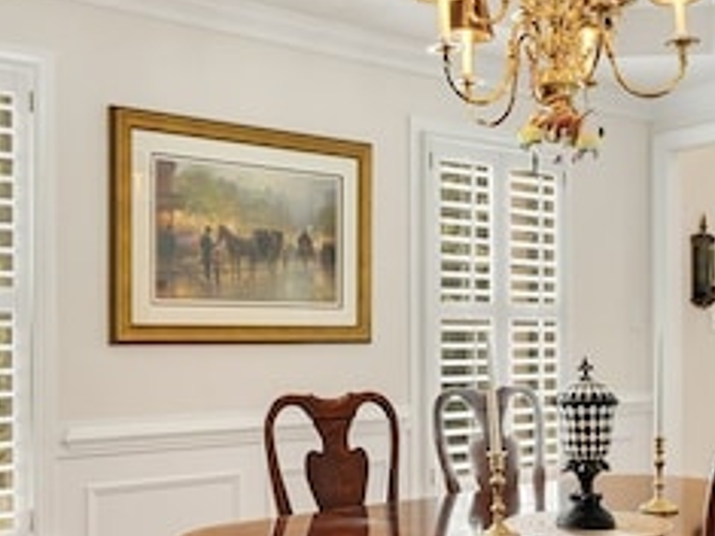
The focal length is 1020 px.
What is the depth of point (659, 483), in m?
2.79
